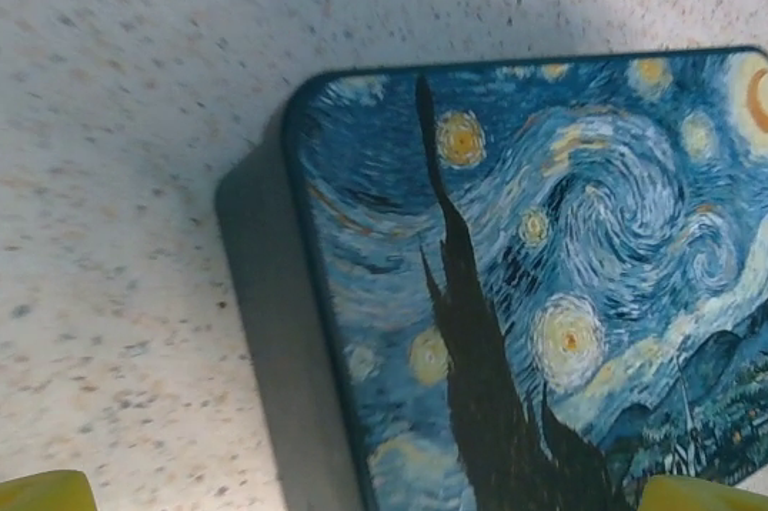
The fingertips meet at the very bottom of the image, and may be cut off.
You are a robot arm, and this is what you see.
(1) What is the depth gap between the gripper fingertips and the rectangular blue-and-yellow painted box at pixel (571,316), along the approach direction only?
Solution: 5.1 cm
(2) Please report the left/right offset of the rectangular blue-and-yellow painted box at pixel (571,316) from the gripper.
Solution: 5.0 cm right
